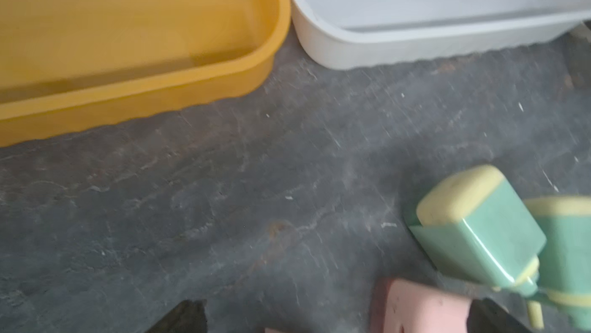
In the camera view, which side of the separate pink sharpener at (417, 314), left or right, faces away from the gripper? right
To find the yellow tray at (110, 7) in a copy of this photo flipped top-to-bottom, should you look on the left or right? left
